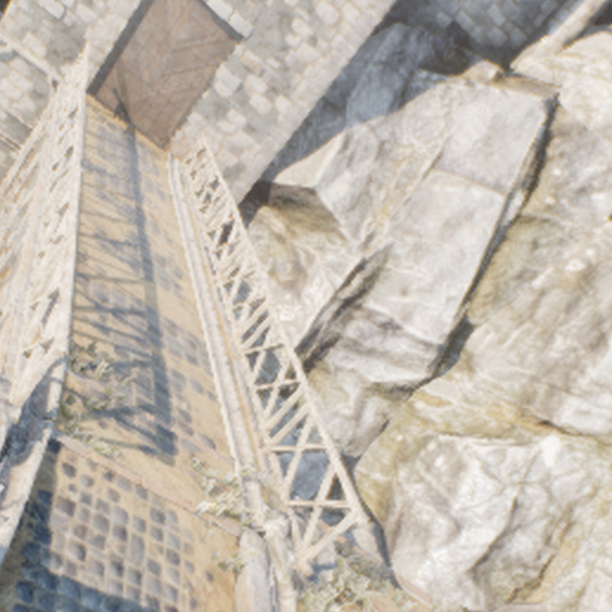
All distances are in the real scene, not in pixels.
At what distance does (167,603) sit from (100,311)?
549 cm

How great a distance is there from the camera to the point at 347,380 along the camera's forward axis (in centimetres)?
2659

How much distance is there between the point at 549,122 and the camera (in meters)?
29.0

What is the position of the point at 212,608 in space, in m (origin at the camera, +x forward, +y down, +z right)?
(8.22, 3.47, -1.04)

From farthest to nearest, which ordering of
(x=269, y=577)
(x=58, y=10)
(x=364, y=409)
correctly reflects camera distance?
(x=364, y=409) > (x=58, y=10) > (x=269, y=577)

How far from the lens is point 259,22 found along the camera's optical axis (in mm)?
24591

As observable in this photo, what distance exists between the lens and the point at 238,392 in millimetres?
13317

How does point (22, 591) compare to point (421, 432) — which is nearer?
point (22, 591)

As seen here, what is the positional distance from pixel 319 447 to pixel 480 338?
17526 mm

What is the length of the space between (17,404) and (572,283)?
23.0 m

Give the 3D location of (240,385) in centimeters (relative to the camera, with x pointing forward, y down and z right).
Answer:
(1350, 145, -119)

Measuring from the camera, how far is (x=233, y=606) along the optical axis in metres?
8.51

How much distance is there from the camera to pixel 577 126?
29.4 metres

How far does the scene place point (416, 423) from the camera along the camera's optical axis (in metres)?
26.4

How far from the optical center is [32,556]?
688cm

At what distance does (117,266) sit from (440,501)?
14197mm

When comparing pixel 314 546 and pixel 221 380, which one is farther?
pixel 221 380

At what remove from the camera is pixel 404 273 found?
27.3 meters

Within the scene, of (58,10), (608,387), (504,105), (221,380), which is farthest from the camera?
(504,105)

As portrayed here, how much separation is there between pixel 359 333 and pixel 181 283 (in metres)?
11.9

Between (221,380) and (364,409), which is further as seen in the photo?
(364,409)

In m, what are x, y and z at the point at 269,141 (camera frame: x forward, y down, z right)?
(26.07, -5.00, -1.41)

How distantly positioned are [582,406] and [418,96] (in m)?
11.6
